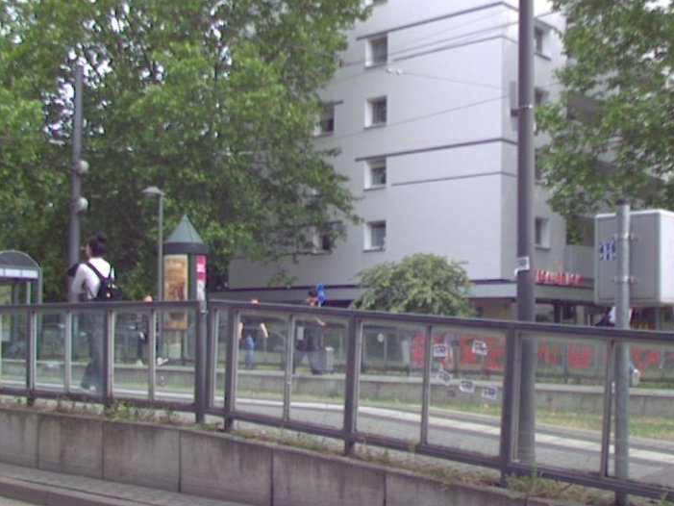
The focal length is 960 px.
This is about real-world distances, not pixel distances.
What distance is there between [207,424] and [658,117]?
94.3ft

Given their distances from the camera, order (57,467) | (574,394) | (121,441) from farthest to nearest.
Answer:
(574,394)
(57,467)
(121,441)

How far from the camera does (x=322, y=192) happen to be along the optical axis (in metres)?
39.6

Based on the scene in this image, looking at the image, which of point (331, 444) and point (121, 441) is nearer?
point (331, 444)

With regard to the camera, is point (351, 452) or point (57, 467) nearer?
point (351, 452)

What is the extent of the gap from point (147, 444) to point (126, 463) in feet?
0.91

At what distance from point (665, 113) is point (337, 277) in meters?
17.6

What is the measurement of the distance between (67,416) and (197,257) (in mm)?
24890

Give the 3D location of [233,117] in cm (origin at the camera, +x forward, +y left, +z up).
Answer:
(3670, 393, 495)

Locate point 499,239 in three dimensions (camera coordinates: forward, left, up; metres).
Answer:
(39.43, -6.70, 0.54)

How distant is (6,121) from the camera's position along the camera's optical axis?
3545cm

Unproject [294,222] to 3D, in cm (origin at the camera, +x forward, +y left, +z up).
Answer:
(3934, 172, 117)

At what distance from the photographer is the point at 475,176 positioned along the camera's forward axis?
1588 inches

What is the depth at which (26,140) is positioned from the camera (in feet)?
115

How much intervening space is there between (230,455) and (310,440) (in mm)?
655

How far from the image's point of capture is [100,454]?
25.8 ft

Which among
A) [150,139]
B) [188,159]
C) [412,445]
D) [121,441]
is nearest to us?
[412,445]

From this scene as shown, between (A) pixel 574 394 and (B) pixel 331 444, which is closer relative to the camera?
(B) pixel 331 444

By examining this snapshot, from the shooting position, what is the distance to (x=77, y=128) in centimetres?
3819

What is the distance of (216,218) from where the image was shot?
3766cm

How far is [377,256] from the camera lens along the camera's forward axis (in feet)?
143

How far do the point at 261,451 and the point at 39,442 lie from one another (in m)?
2.84

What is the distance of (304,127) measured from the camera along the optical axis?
37.7m
